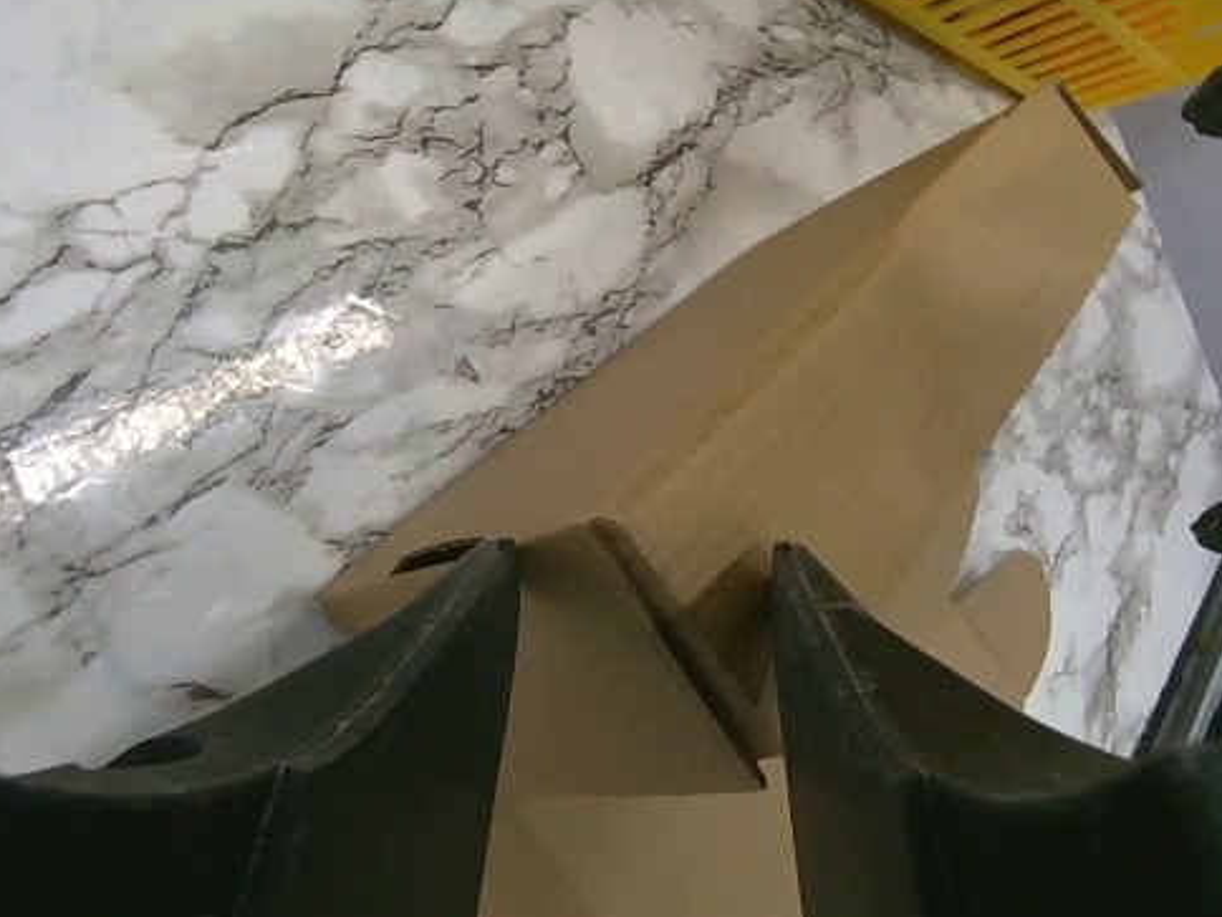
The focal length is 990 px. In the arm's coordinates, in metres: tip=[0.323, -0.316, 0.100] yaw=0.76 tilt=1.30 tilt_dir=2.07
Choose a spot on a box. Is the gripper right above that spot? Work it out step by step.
Box: pixel (819, 397)
Spot straight below the gripper: (641, 566)
Gap right in the picture ~ 0.030 m
Gap up in the picture ~ 0.031 m
Picture right, in the arm's axes = (cos(yaw), sin(yaw)) = (cos(0.76), sin(0.76)) = (0.725, 0.689)
Picture up, in the arm's axes = (-sin(yaw), cos(yaw)) = (-0.689, 0.725)
Move = gap right * picture right + gap up * picture up = 0.030 * (0.725, 0.689) + 0.031 * (-0.689, 0.725) = (0.000, 0.043) m
New position = tip + move = (0.323, -0.316) + (0.000, 0.043) = (0.323, -0.273) m
Distance to move = sqrt(0.000**2 + 0.043**2) = 0.043 m
Lined up (within 0.02 m)? 0.043 >= 0.02, so no
